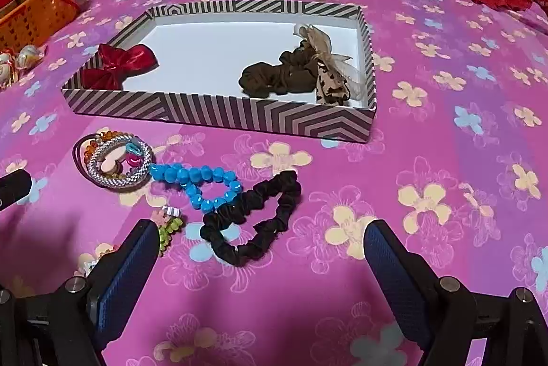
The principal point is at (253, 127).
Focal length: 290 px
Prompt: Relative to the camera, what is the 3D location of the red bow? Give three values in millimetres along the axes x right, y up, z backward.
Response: (-172, 101, -326)

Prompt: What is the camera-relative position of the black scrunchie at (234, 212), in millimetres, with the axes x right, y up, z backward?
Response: (-14, -43, -188)

